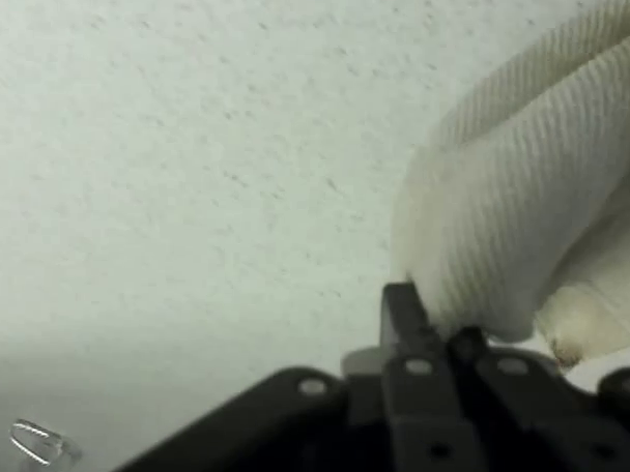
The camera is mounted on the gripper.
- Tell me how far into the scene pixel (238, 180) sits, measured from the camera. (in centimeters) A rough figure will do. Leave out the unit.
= 36
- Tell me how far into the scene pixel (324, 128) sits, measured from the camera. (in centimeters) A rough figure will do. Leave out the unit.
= 33
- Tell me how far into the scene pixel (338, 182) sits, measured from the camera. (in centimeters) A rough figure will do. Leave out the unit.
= 34
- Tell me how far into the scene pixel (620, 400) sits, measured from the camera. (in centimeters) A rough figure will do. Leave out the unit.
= 12
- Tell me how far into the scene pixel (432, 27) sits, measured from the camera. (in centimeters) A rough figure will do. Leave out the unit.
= 28
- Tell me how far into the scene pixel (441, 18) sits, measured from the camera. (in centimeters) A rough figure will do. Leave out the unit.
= 28
